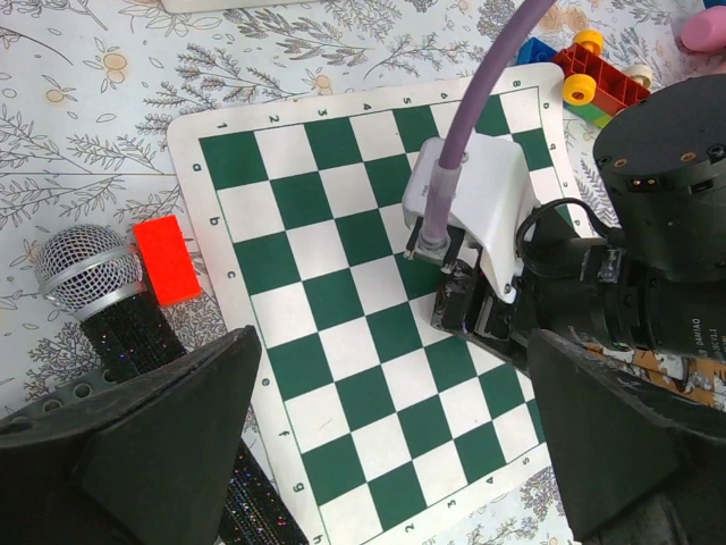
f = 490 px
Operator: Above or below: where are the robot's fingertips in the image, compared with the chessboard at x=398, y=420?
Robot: In the image, the robot's fingertips are above the chessboard at x=398, y=420.
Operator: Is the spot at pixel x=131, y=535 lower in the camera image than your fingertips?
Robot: Yes.
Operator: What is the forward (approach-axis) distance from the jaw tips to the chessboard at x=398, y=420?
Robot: The fingertips would draw even with the chessboard at x=398, y=420 after a forward move of 6.8 cm.
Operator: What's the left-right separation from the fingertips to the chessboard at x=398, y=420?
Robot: To be in line with the chessboard at x=398, y=420, the fingertips should slide 0.4 cm right.
